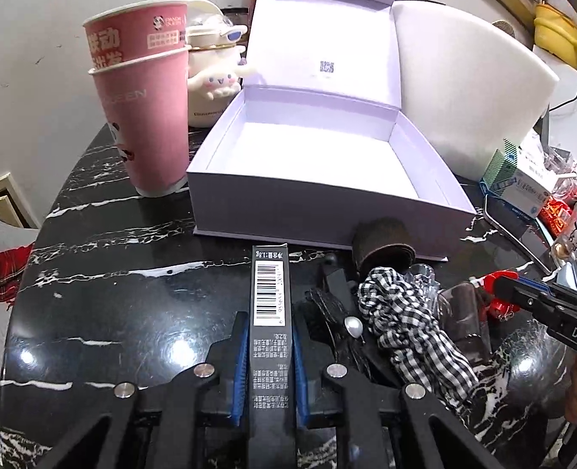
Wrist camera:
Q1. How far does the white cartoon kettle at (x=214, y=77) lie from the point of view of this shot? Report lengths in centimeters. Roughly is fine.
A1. roughly 26 centimeters

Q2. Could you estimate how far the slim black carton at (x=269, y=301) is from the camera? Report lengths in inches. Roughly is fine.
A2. roughly 4 inches

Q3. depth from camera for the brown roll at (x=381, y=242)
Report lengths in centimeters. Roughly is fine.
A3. roughly 16 centimeters

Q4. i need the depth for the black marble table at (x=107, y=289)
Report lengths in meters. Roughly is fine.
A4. roughly 0.15 meters

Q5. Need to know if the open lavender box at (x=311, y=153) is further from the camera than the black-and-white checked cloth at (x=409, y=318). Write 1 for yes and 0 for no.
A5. 1

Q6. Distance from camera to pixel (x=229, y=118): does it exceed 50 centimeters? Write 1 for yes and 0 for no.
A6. 0

